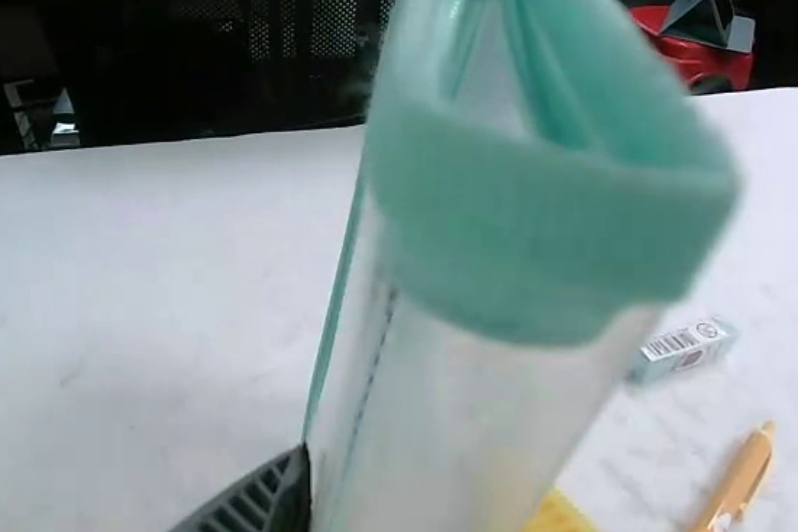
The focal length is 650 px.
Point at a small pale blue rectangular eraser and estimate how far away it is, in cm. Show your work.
Location: (687, 347)
Edge pixels: (673, 331), (686, 370)
Apparent span = √((686 − 673)² + (370 − 331)²) = 41 px
True span ≈ 2.1 cm
Depth = focal length × true span ÷ apparent span = 650 × 2.1 ÷ 41 = 33.3 cm
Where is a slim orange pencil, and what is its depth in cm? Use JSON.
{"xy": [724, 512], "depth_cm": 27.0}
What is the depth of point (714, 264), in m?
0.380
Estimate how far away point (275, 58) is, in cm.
56.2
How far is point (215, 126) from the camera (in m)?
0.596
